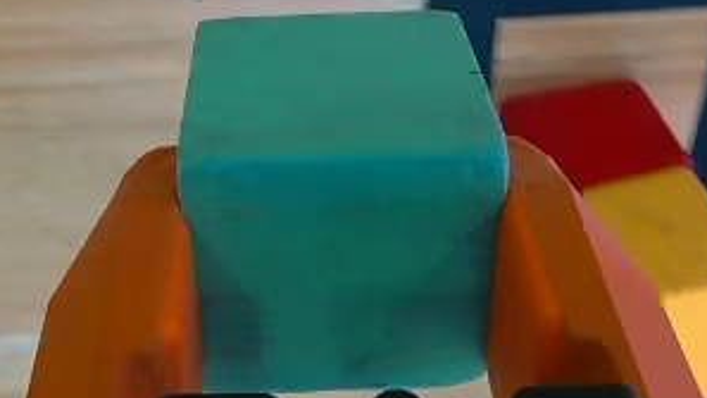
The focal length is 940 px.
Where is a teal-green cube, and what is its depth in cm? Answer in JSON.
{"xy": [339, 139], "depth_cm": 11.7}
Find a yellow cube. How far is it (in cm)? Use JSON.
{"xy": [662, 213], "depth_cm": 22.2}
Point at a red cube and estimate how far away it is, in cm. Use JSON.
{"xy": [603, 129], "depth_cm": 25.0}
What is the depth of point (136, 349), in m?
0.098
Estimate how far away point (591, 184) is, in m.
0.232
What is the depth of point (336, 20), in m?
0.140
